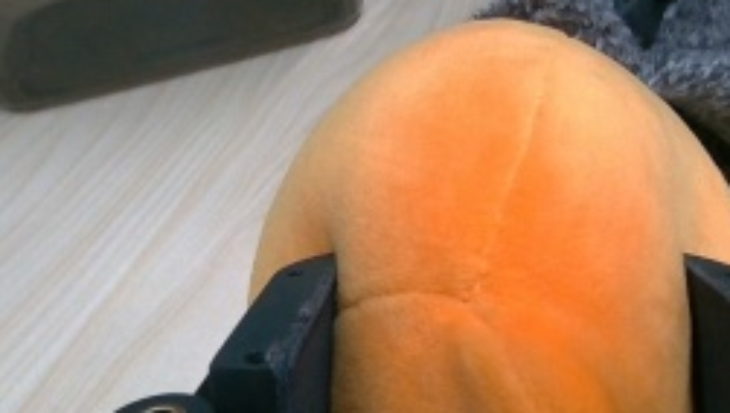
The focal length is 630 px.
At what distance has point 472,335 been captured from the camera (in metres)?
0.08

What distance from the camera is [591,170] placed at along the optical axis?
0.08 meters

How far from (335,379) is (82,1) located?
284mm

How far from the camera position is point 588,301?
0.08 metres

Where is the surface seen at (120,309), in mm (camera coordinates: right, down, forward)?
(-87, 38, 238)

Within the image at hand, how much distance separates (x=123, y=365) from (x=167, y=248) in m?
0.05

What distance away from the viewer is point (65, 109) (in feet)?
1.12

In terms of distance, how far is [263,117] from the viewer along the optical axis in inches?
12.22

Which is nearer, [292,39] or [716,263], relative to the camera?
[716,263]

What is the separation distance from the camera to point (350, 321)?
0.09 m

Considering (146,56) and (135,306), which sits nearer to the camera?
(135,306)

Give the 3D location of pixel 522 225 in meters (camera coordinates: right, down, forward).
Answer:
(0.021, 0.002, 0.082)

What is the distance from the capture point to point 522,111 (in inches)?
3.52

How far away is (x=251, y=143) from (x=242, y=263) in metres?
0.07

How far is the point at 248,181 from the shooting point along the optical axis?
27.8 centimetres

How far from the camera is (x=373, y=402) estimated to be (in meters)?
0.08

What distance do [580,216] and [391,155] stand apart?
29 mm

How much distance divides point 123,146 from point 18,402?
13.1cm

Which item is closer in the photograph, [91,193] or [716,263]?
[716,263]

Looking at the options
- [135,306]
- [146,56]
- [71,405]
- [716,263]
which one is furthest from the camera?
[146,56]

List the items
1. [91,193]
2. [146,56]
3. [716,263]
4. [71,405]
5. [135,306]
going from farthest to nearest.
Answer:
1. [146,56]
2. [91,193]
3. [135,306]
4. [71,405]
5. [716,263]

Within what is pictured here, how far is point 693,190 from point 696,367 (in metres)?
0.03

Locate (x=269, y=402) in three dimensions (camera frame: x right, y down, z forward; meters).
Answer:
(-0.010, 0.021, 0.068)
